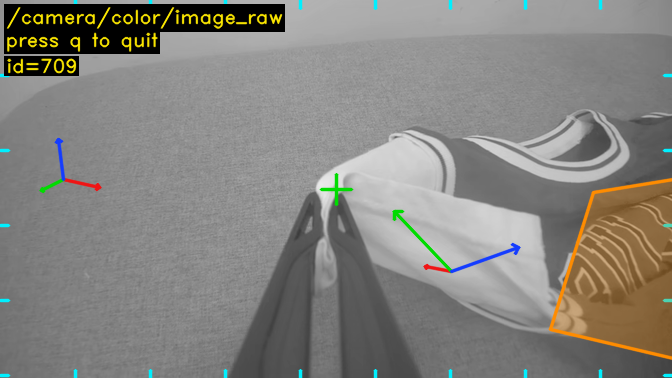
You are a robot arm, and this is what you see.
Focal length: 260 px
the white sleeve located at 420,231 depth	10.4 centimetres
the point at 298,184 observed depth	20.7 centimetres
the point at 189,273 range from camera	17.3 centimetres
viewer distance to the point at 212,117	25.1 centimetres
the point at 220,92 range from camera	27.3 centimetres
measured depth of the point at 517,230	10.2 centimetres
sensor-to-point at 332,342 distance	15.4 centimetres
